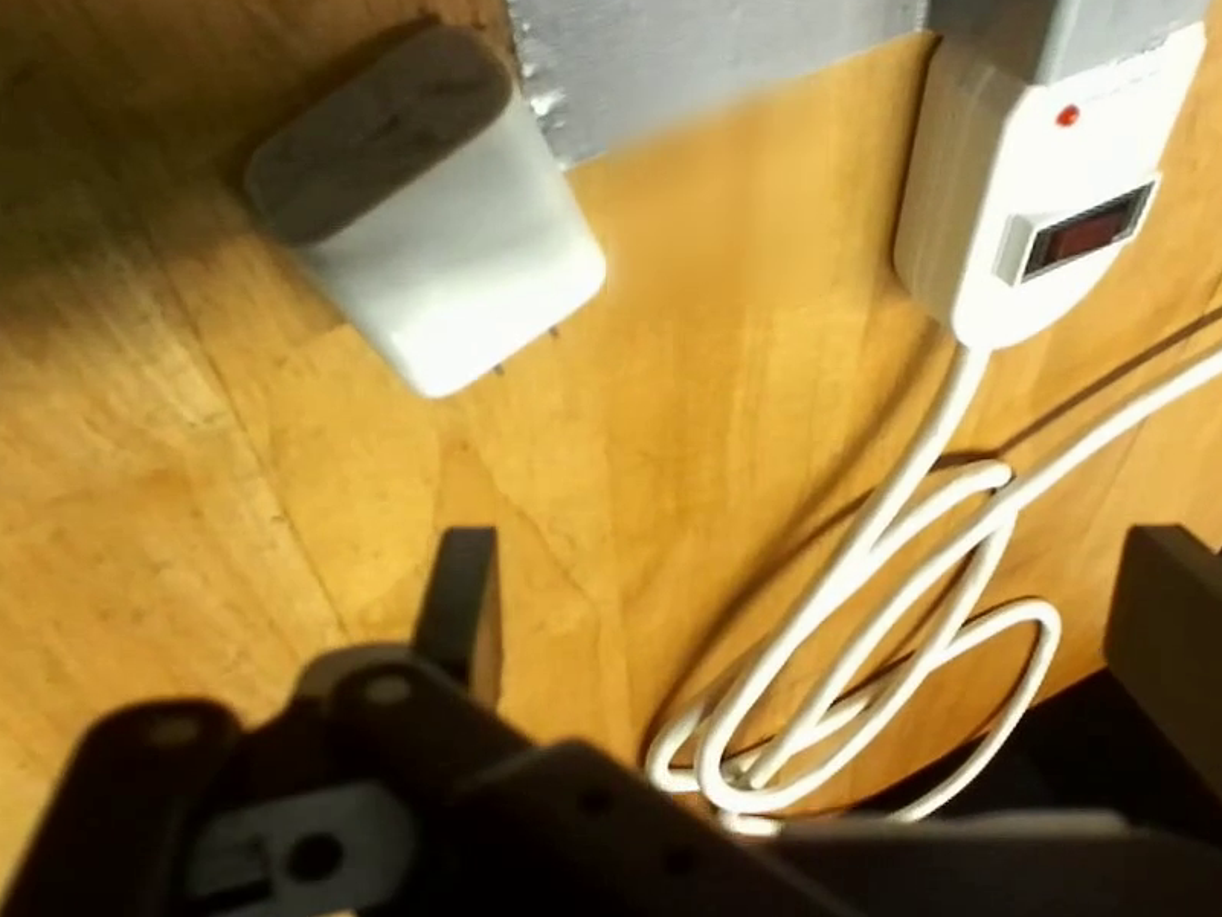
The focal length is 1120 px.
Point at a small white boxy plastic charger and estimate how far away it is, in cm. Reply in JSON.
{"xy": [411, 191], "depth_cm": 15.9}
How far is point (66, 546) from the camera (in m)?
0.21
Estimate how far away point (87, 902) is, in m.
0.08
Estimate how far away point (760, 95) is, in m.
0.21
